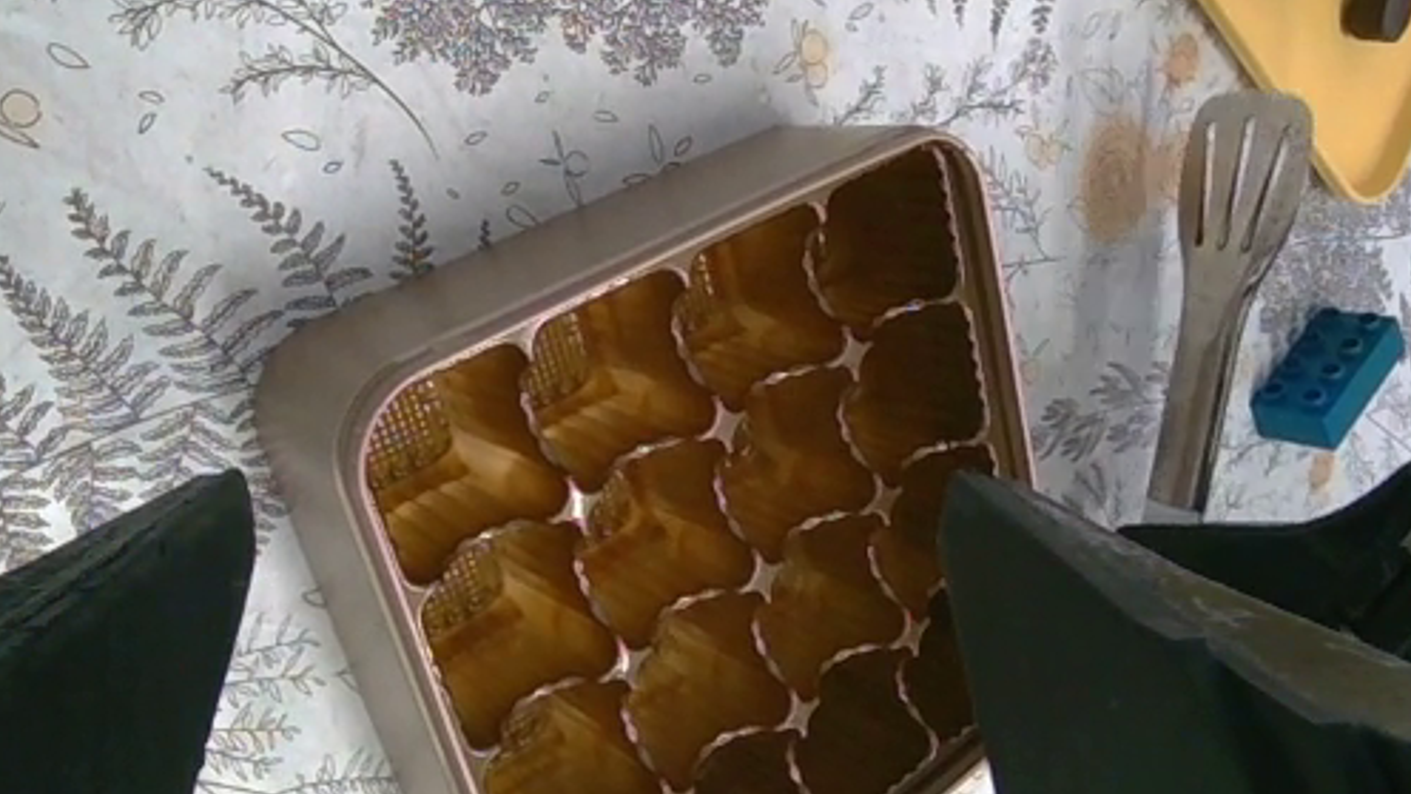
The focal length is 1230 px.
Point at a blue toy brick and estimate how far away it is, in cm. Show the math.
Location: (1344, 354)
Endpoints: (1283, 439), (1372, 314)
Span in the image = sqrt((1372 - 1283)^2 + (439 - 314)^2) = 153 px
Physical span ≈ 6.6 cm
Depth = focal length * physical span / span in the image = 1230 * 6.6 / 153 = 53.1 cm
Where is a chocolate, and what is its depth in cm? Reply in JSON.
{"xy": [1378, 12], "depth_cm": 49.7}
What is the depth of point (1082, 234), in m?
0.435
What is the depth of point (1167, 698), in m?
0.091
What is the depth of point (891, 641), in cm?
34.4
